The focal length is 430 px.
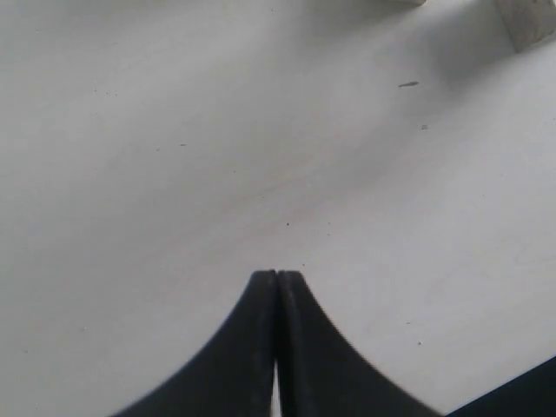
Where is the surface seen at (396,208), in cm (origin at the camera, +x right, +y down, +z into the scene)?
(8.4, 1.3, 30.1)

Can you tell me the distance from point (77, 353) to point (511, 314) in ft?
0.99

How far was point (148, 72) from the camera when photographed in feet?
0.98

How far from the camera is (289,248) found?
30.0 cm

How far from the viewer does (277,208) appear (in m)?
0.30

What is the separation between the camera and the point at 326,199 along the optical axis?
300mm

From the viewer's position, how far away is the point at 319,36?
302mm

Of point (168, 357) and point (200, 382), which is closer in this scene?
point (200, 382)

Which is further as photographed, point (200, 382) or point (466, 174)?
point (466, 174)

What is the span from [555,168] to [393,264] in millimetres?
132

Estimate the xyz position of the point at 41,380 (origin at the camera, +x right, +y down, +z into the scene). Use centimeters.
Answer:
(-16.1, 13.1, 29.5)

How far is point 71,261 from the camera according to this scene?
29.7 centimetres

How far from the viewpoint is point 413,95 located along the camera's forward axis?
30.3 centimetres

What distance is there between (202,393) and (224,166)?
24.3 centimetres

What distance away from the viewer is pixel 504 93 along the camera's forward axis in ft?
0.99

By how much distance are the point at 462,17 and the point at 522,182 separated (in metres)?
0.12

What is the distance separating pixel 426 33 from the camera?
0.996ft

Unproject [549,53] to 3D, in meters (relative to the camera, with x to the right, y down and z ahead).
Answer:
(0.192, -0.096, 0.304)

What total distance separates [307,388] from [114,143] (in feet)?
0.88

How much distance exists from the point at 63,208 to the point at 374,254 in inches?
8.59

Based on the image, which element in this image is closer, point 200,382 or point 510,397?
point 200,382
